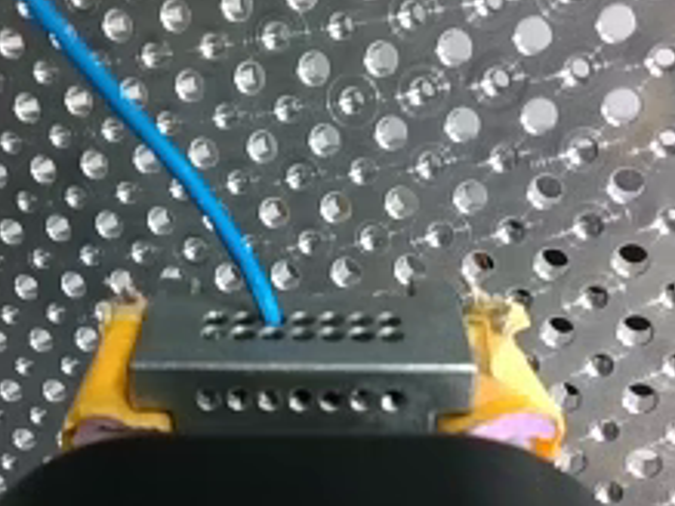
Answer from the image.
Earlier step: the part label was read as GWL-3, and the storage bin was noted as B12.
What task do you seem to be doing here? Handling or routing a cable
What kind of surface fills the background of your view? A metal sheet with many holes
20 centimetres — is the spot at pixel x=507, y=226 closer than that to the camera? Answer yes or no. no
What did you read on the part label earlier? The part label read GWL-3.
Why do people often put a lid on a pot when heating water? A lid keeps the heat in, so the water boils faster.
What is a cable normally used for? Carrying power or signals
